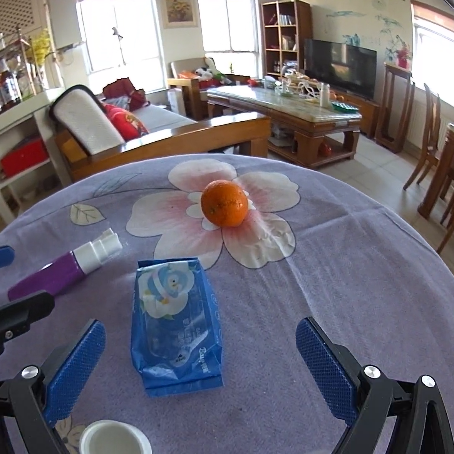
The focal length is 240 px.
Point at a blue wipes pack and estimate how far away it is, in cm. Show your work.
Pixel: (176, 327)
Edge pixels: (131, 329), (220, 324)
Span in pixels = sqrt((220 - 131)^2 + (329 - 324)^2) = 89 px
Physical span ≈ 5.0 cm
Distance = focal length * physical span / span in pixels = 240 * 5.0 / 89 = 13.5 cm
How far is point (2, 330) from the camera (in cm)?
8.8
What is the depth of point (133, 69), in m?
2.416
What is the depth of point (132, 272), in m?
0.180
